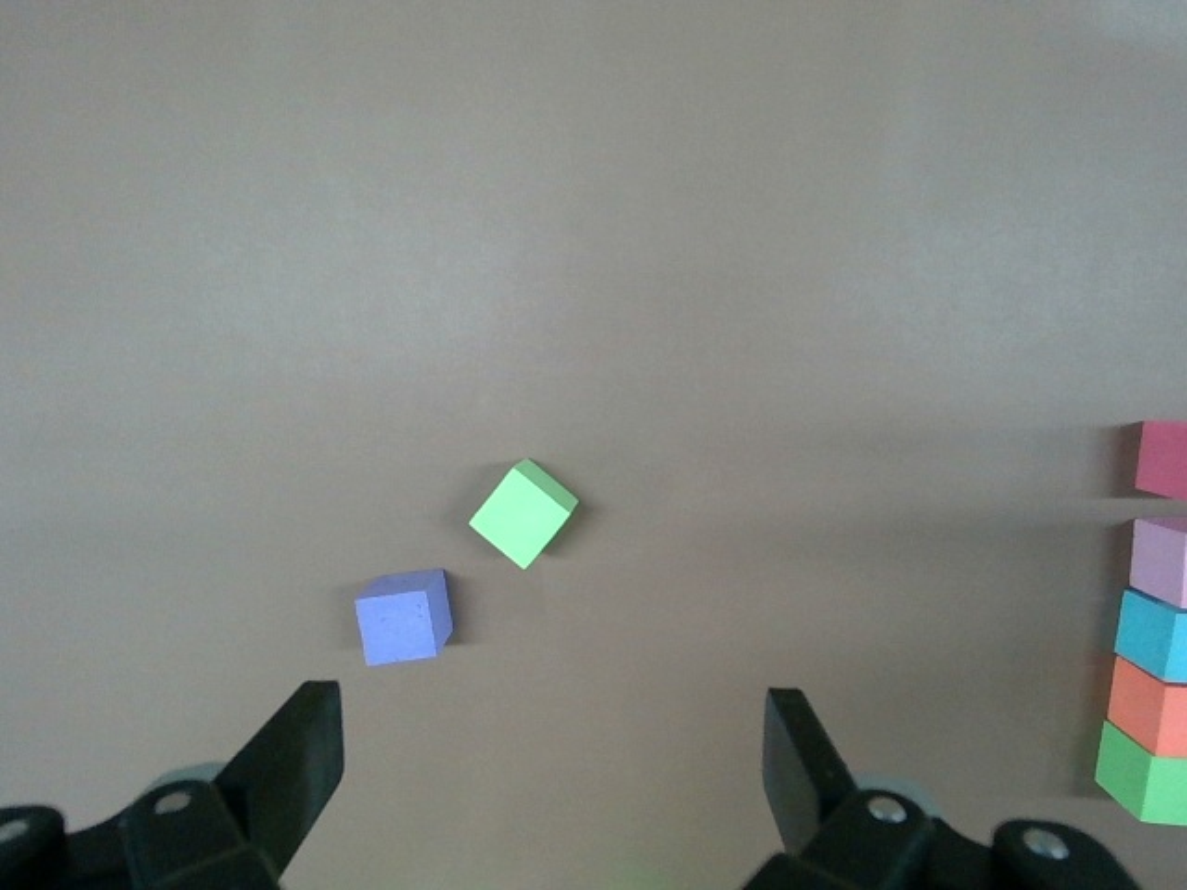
Q1. If a detector's box slid from the orange block at (1147, 709) onto the purple block at (405, 622) by mistake, did it slide left or right?
A1. left

Q2. Which would survive longer if the image were gradually cropped from the right: the purple block at (405, 622) or the orange block at (1147, 709)?
A2. the purple block

